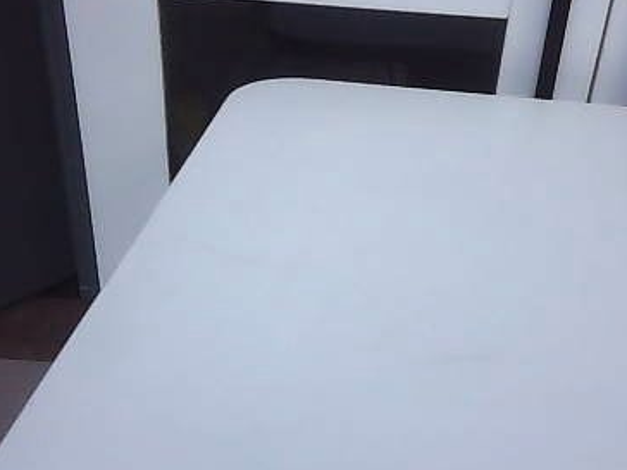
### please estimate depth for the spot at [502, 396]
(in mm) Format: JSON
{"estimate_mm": 292}

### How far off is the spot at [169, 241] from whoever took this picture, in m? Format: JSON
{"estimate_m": 0.379}

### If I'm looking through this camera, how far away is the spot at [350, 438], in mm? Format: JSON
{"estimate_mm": 274}

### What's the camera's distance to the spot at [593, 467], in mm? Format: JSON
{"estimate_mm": 265}

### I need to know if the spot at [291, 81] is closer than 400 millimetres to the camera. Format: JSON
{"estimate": false}

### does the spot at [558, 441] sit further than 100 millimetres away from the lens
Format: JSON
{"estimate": true}

